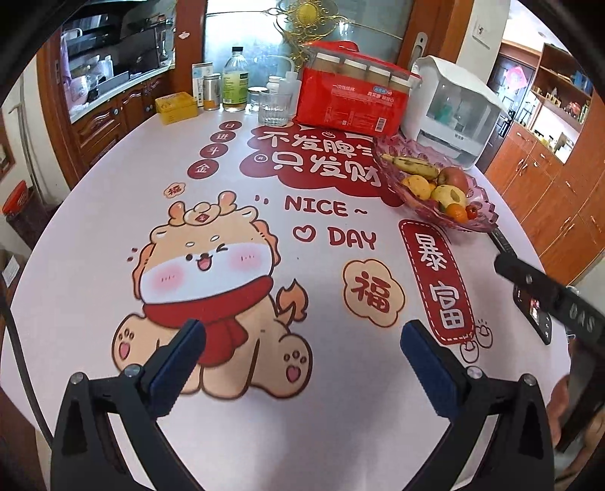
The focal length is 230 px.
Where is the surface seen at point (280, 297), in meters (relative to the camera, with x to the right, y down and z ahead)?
(-0.022, 0.043, 0.241)

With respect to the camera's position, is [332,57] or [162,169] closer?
[162,169]

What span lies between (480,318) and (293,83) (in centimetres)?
64.7

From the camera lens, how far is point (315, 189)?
36.2 centimetres

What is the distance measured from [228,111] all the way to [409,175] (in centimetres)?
51.0

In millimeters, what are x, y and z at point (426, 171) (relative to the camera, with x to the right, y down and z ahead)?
(224, -152, 353)

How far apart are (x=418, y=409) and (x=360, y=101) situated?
60.8cm

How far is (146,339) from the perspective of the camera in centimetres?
18.6

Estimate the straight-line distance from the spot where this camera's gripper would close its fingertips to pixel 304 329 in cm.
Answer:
10.1

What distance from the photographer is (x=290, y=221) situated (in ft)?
1.017

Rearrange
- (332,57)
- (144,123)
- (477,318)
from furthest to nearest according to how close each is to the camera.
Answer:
(144,123) → (332,57) → (477,318)

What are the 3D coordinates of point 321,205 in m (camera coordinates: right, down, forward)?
(0.031, -0.076, 0.341)

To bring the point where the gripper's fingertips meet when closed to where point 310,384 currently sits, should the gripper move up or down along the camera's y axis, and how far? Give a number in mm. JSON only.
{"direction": "down", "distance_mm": 84}

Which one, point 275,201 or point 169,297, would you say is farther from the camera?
point 275,201

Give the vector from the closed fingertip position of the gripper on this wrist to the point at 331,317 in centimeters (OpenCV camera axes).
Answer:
(3.2, 2.9, 10.6)

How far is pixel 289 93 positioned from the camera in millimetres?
465

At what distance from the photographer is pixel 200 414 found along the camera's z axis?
157 millimetres

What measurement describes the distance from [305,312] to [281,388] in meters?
0.082

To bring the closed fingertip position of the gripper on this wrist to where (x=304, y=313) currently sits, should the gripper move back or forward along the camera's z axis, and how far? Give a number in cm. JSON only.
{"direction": "forward", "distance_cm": 10.4}

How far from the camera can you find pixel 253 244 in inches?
10.90

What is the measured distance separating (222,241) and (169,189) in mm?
150

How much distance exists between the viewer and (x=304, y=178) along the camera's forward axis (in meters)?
0.376

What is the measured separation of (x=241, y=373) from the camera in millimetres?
188

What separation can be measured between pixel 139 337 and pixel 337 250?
9.94 inches

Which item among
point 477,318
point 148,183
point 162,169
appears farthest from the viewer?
point 162,169

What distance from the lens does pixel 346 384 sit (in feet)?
0.641

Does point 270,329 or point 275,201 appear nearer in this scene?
point 270,329
